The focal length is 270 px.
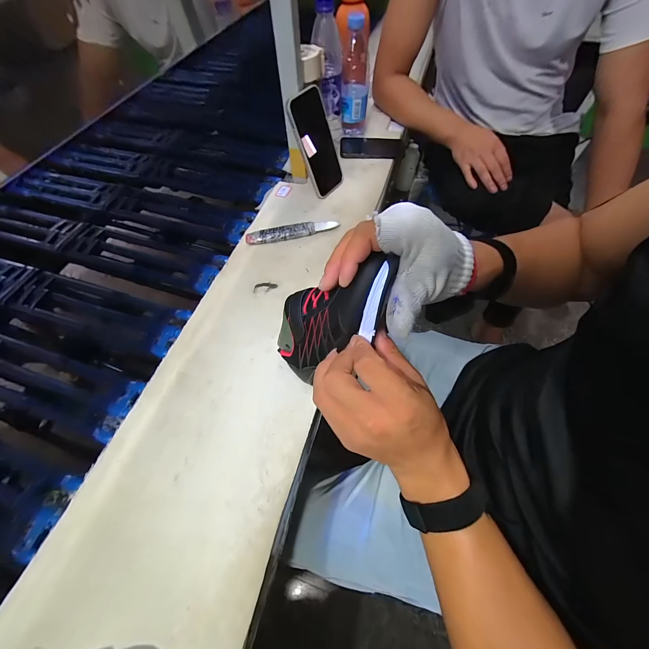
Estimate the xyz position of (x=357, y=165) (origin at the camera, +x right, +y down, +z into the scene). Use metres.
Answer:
(0.069, -0.336, 0.579)

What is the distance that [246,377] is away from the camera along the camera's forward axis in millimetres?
370

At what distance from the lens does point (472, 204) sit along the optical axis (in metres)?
0.71

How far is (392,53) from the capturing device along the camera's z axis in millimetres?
634

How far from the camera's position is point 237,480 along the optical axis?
31.1 centimetres

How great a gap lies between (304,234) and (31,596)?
539 mm

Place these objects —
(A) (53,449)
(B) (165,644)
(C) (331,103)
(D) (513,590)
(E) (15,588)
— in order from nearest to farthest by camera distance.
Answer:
(D) (513,590), (B) (165,644), (E) (15,588), (A) (53,449), (C) (331,103)

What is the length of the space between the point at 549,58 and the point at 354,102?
0.43 m

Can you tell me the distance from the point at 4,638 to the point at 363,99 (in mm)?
906

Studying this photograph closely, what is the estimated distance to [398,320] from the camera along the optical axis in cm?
19.9

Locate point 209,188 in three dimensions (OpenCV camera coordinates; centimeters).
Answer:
(-28.9, -34.2, 69.0)

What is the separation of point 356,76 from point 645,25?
1.668 ft

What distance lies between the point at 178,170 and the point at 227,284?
46.5cm

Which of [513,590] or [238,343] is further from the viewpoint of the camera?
[238,343]

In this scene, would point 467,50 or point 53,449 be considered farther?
point 467,50

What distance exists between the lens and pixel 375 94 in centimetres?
68.0

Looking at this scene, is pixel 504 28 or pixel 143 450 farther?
pixel 504 28

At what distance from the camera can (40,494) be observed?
36.9 centimetres

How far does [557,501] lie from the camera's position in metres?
0.22

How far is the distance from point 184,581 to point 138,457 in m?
0.14

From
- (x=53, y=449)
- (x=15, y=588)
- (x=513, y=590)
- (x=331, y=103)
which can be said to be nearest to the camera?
(x=513, y=590)

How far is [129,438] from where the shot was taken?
33.4 cm

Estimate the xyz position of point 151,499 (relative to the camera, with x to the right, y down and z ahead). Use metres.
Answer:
(-0.192, 0.193, 0.303)
